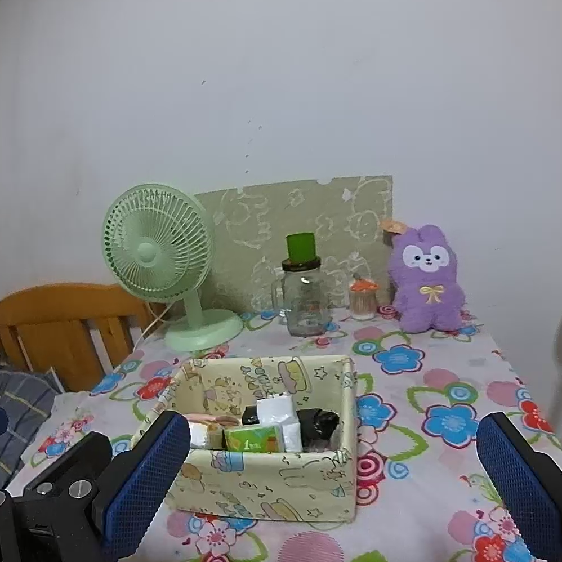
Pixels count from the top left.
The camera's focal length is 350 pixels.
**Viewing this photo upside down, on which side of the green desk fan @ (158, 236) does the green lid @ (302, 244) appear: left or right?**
left

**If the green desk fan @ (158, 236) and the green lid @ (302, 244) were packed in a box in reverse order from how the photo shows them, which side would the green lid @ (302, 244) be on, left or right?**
left

